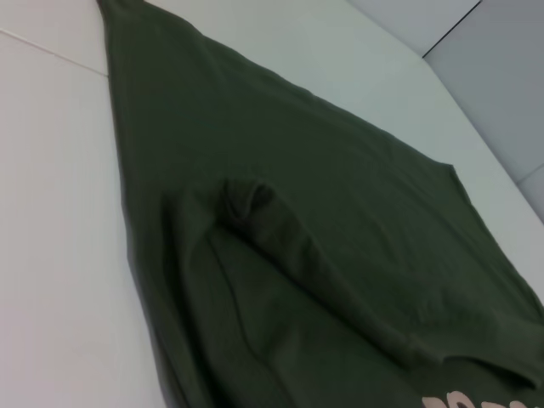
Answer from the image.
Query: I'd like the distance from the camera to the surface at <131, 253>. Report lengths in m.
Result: 0.256
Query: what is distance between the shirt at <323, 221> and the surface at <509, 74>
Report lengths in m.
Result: 0.774
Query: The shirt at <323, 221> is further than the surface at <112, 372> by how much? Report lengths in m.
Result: 0.184
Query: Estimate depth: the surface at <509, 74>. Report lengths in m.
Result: 0.990
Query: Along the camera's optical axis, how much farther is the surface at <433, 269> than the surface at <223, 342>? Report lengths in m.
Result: 0.217
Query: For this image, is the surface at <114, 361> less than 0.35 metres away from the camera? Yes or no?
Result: Yes.
